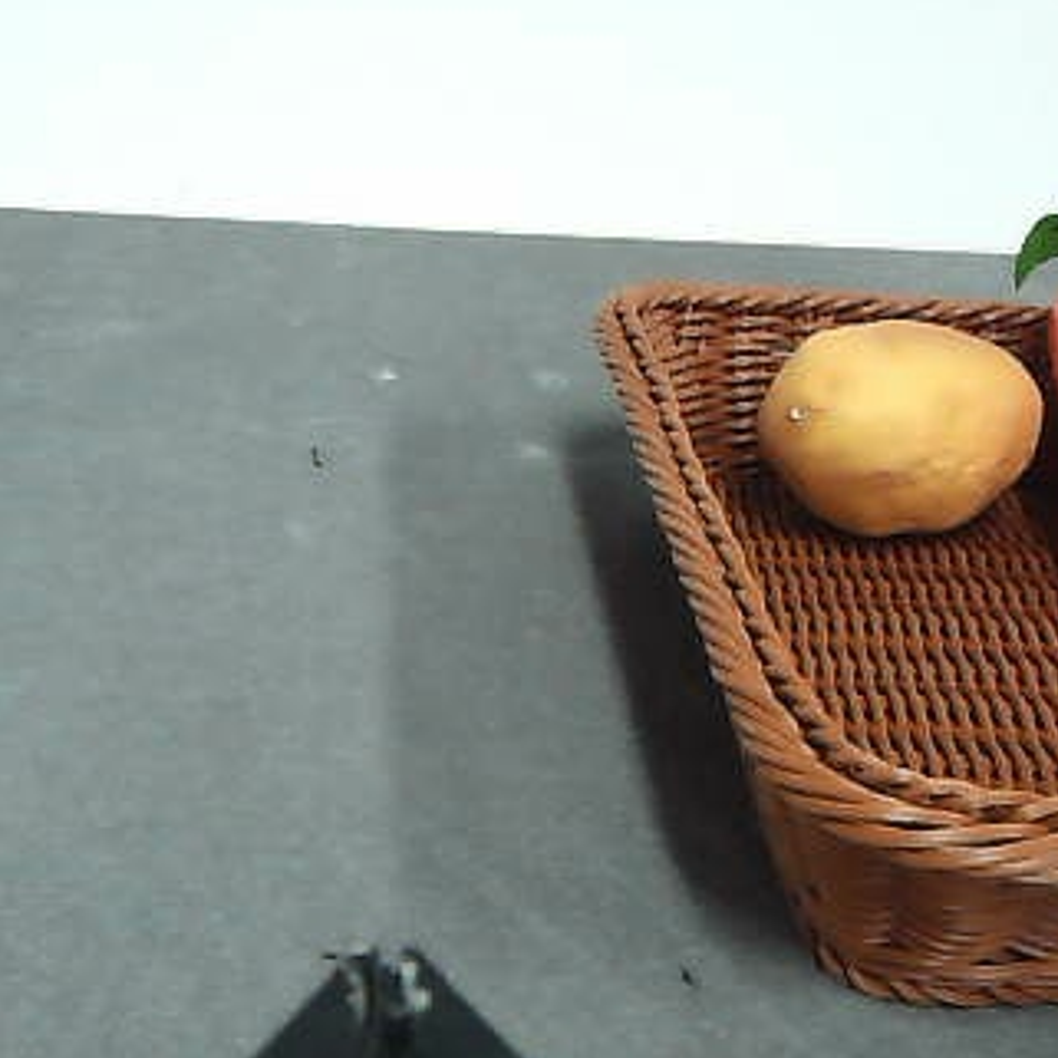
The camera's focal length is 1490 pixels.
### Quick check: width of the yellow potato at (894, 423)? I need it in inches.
3.2in

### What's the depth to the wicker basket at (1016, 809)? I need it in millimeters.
248mm

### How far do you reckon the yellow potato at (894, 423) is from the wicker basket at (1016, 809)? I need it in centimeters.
19.2cm

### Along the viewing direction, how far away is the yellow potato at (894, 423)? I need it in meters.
0.412m

